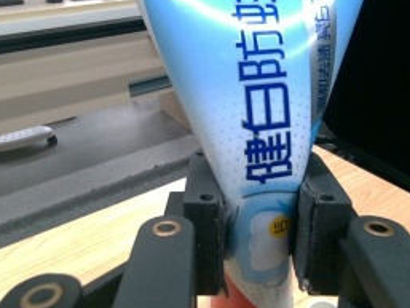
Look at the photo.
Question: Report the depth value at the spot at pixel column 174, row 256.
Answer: Maybe 6.4 centimeters.

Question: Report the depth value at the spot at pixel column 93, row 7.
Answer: Maybe 129.6 centimeters.

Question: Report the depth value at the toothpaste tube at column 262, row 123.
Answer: Maybe 7.9 centimeters.

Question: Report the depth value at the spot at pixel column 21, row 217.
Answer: Maybe 137.8 centimeters.

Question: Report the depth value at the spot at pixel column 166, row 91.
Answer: Maybe 161.8 centimeters.

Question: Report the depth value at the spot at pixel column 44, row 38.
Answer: Maybe 108.0 centimeters.

